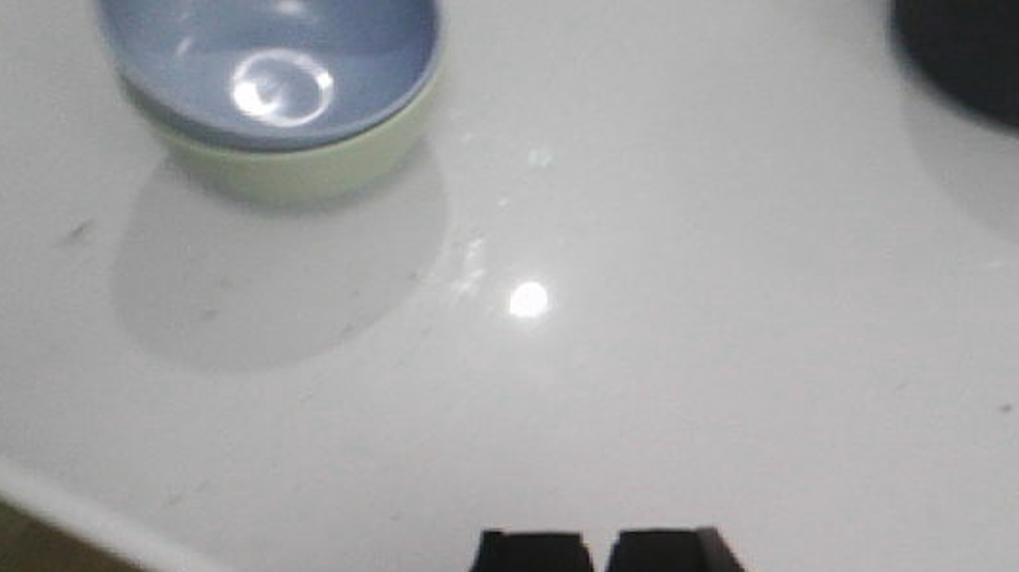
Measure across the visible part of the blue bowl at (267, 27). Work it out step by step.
Actual size ≈ 13.0 cm
Edges: (104, 29), (438, 29)
Size in the image = 438 − 104 = 334 px
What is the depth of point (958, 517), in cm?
37.1
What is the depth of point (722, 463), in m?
0.376
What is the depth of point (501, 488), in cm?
36.4
